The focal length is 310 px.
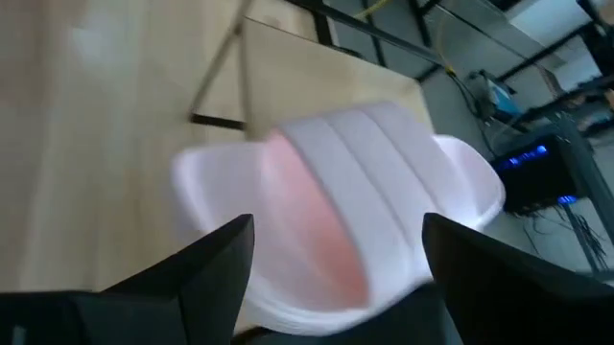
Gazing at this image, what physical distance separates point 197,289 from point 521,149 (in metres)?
3.115

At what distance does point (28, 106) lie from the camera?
0.260 metres

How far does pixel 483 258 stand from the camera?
7.4cm

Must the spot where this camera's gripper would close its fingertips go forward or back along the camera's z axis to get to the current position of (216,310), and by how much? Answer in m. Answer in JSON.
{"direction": "back", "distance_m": 0.035}

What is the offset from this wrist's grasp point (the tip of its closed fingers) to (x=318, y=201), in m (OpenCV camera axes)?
(-0.008, -0.003, 0.056)

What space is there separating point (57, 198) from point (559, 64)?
15.971 ft

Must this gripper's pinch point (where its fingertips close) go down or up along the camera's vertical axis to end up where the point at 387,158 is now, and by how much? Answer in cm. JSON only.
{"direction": "up", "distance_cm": 2.7}

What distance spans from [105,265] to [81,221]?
4.1 centimetres

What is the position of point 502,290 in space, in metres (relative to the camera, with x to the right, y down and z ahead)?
(0.041, 0.026, 0.068)

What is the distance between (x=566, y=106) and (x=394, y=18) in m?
1.658

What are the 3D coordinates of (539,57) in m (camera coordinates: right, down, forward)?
(2.195, -1.118, 2.987)

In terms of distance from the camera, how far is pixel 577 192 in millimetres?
2255

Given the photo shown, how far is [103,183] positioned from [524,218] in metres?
3.046

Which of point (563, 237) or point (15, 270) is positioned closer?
point (15, 270)

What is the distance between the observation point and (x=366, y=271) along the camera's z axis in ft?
0.504

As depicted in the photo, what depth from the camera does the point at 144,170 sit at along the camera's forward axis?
29.1 cm

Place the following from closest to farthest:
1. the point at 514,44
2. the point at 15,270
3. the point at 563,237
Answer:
the point at 15,270, the point at 563,237, the point at 514,44

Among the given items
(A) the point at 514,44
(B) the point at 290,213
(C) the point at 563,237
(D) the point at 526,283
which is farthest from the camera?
(A) the point at 514,44

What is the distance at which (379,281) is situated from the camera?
6.07 inches

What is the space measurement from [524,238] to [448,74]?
158.1 cm

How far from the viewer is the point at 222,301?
0.078 m

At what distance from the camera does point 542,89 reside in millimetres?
3749

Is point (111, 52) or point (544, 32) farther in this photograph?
point (544, 32)

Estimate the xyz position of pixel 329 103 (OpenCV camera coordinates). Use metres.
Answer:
(0.013, -0.054, 0.242)

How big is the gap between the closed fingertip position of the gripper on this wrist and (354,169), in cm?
6.9

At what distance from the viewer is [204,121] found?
0.345 meters

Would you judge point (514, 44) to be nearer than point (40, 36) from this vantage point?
No
